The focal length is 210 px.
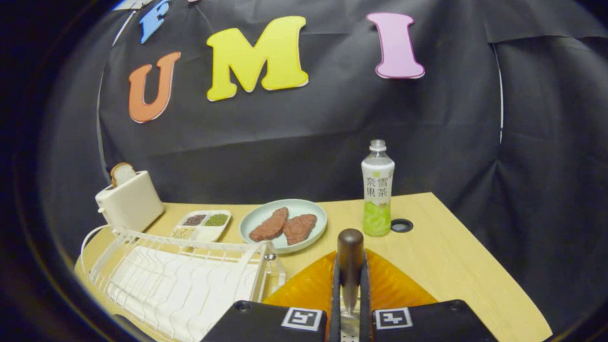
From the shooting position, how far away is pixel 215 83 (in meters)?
0.582

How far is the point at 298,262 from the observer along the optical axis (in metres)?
0.350

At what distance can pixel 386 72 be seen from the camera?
51.3 centimetres

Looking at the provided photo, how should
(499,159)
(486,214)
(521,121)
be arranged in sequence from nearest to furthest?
(521,121) → (499,159) → (486,214)

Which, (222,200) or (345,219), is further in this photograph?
(222,200)

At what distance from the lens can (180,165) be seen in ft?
2.233

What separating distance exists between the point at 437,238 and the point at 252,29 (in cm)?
84.6

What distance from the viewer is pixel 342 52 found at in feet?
1.692

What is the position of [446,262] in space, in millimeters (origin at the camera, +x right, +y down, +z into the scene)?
(236, 187, 265)

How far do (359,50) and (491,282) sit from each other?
722 millimetres

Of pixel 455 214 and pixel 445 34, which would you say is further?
pixel 455 214

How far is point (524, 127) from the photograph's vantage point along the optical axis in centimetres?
37.0

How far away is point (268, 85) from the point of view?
574 millimetres

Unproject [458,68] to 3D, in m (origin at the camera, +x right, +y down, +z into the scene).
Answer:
(0.482, -0.402, 0.462)

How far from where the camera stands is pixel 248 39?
1.724 feet

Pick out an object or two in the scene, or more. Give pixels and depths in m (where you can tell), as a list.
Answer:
- orange plate [395,286]
- white dish rack [178,278]
- worktop [456,256]: 0.269 m
- spoon [350,263]: 0.104 m

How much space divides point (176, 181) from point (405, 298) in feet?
2.766

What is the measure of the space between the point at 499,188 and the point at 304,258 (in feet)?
2.484
